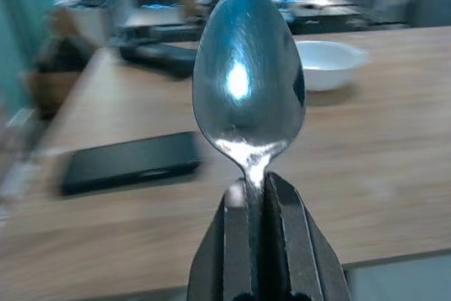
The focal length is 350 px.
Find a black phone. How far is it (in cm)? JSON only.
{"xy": [175, 156], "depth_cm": 35.0}
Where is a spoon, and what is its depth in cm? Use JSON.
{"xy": [247, 78], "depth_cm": 11.9}
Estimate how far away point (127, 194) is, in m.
0.320
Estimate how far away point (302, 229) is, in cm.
7.6
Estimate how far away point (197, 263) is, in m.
0.074
